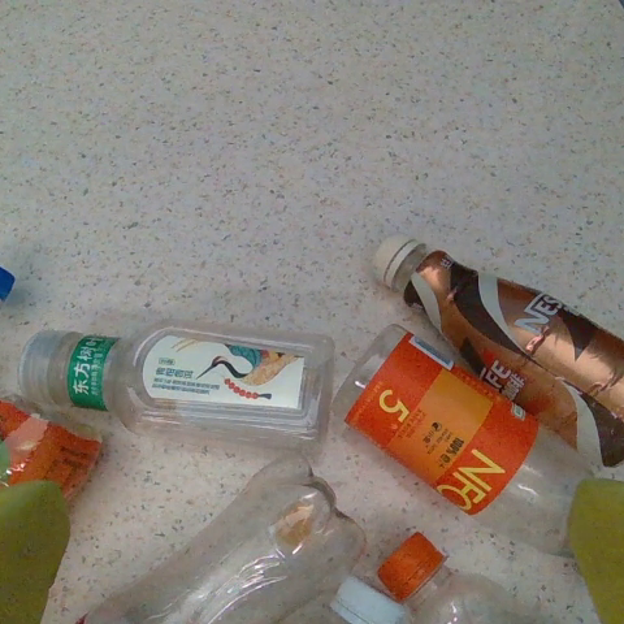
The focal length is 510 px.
The sideways correction needed to align the end effector with the orange-labelled bottle located at column 451, row 442 is 0.063 meters right.
The orange-labelled bottle located at column 451, row 442 lies ahead of the gripper tips, along the gripper axis, by 0.113 meters.
